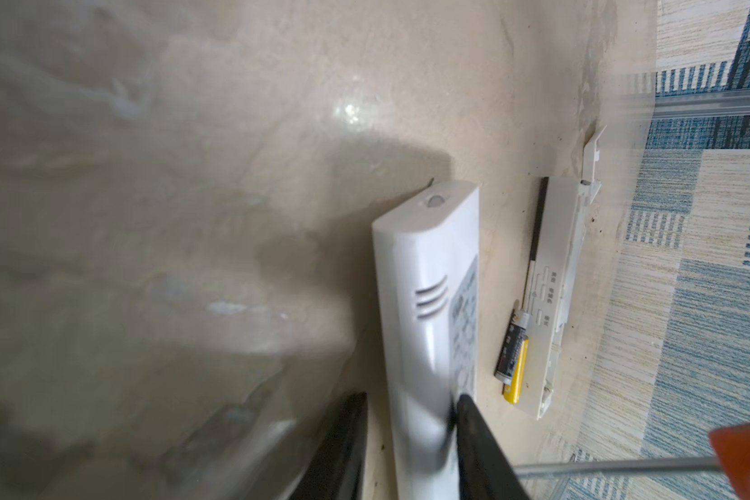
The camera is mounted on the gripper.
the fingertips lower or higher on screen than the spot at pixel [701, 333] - lower
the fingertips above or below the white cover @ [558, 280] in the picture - below
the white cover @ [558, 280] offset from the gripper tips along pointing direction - 3.7 in
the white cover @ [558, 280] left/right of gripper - right
